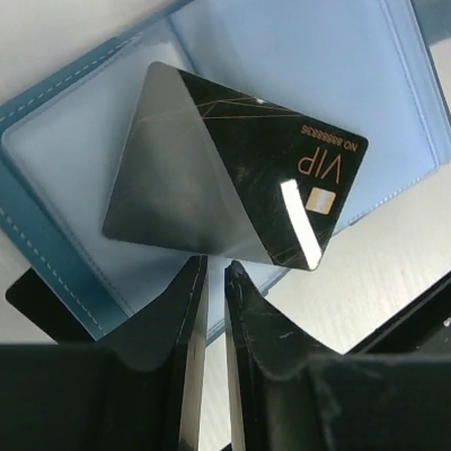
Q1. Which side of the fingers is the small teal-blue soft card holder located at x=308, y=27 on, and how far over? Round it.
A1. 3 cm to the right

Q2. How far does the arm still need to advance before the fingertips are even with the small teal-blue soft card holder? Round it.
A2. approximately 6 cm

